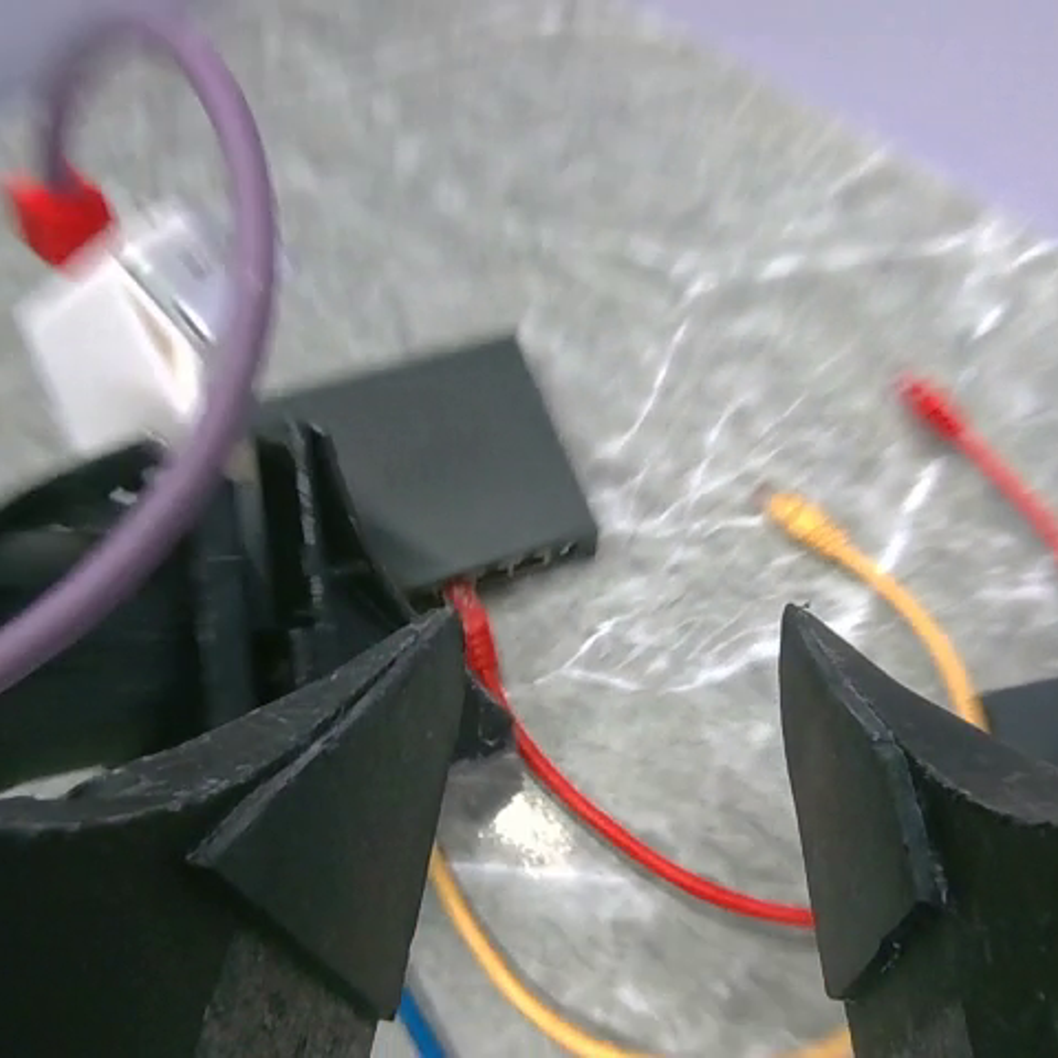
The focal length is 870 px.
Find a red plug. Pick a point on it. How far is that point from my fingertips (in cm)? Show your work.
Where the fingertips would meet: at (615, 631), depth ≈ 14.9 cm
Red plug: at (60, 221), depth ≈ 21.0 cm
Ahead = object depth - fingertip depth = 21.0 - 14.9 = 6.1 cm
Right of the fingertips ≈ -13.8 cm
Down from the fingertips ≈ -9.3 cm
Distance = √(ahead² + right² + down²) = √(6.1² + (-13.8)² + (-9.3)²) = 17.7 cm
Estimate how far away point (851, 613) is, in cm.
34.9
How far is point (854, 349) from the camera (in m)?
0.413
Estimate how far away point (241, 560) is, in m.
0.205
